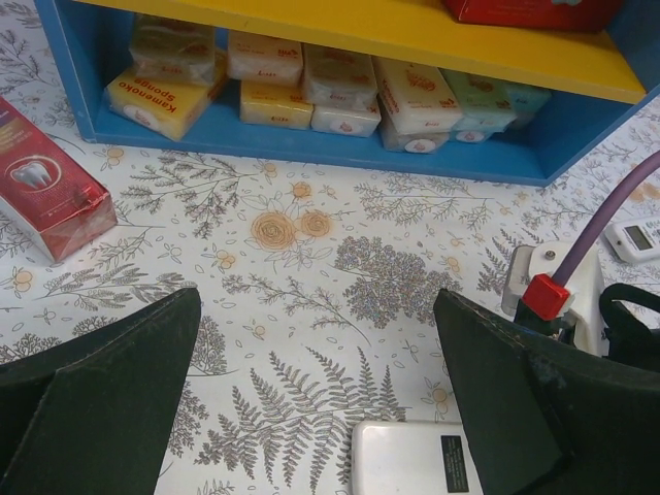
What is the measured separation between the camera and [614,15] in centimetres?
39.3

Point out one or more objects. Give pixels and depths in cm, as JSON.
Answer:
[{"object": "remote control", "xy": [433, 465], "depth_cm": 28.4}, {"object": "red toothpaste box", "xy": [52, 206], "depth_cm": 27.6}]

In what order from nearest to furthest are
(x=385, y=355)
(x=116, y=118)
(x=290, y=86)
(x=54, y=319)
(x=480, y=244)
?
(x=54, y=319)
(x=385, y=355)
(x=116, y=118)
(x=290, y=86)
(x=480, y=244)

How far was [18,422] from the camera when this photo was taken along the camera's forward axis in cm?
6.1

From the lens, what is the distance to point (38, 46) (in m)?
0.39

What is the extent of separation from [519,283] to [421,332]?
0.444ft

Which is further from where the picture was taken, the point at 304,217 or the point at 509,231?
the point at 509,231

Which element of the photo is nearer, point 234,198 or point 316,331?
point 316,331

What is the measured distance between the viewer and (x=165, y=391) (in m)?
0.12

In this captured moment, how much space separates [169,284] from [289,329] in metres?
0.10

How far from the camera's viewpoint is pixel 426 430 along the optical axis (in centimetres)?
29.5

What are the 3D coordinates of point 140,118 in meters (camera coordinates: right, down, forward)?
(-0.159, -0.117, 0.352)

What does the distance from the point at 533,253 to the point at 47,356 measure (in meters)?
0.24

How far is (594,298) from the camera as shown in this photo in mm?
235

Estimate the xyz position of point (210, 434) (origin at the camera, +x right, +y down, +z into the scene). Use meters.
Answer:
(-0.075, 0.125, 0.273)

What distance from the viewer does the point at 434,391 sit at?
13.00 inches

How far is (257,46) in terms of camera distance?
0.37 meters

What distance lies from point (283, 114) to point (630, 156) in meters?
0.52
